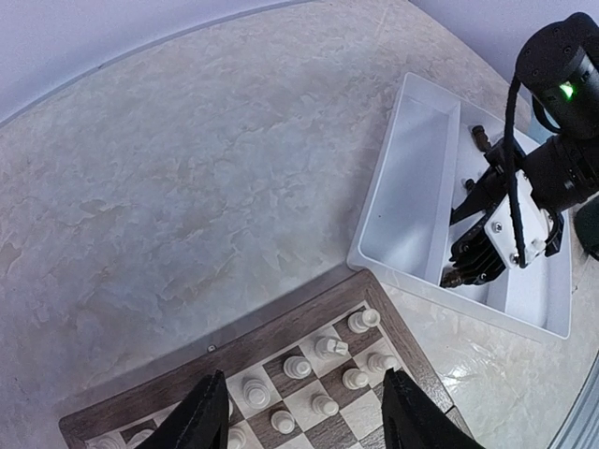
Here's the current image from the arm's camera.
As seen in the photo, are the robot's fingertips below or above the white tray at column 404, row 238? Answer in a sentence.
The robot's fingertips appear below the white tray at column 404, row 238 in the photo.
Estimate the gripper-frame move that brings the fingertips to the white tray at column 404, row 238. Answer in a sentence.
It's 4.0 inches right, 2.4 inches down and 8.4 inches forward.
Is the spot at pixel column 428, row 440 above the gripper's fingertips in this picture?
No.
